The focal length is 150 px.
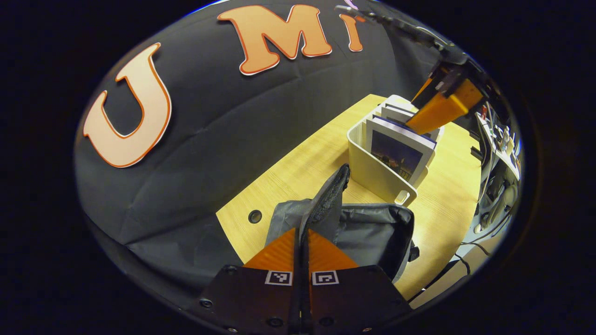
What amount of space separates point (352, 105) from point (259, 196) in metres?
0.761

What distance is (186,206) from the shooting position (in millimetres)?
395

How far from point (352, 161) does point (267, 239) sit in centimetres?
36.6

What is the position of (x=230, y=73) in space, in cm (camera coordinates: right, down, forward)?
(-16.6, -27.6, 26.9)

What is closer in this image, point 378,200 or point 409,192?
point 409,192

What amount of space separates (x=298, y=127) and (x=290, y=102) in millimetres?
136

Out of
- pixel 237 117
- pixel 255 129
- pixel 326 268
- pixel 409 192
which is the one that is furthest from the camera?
pixel 255 129

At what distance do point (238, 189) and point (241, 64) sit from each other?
496 millimetres

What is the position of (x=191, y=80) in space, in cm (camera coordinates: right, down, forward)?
(-24.3, -23.4, 21.5)

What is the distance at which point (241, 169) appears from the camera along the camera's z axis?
19.92 inches

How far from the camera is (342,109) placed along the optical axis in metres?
0.717

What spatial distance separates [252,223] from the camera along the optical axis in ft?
1.591

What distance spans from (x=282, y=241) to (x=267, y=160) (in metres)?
0.483

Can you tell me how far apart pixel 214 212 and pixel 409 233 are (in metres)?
0.677

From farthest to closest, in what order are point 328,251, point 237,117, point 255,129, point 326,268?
point 255,129 → point 237,117 → point 328,251 → point 326,268

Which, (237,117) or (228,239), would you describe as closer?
(237,117)

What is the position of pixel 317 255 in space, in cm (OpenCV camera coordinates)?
(1.5, 6.9, 9.0)

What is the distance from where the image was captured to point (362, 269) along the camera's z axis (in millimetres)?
63

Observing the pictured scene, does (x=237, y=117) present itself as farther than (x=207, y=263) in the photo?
No

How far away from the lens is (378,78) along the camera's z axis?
2.207 feet

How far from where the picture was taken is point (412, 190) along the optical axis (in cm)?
27.0

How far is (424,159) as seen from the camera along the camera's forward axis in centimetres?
22.5

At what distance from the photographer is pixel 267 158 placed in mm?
571
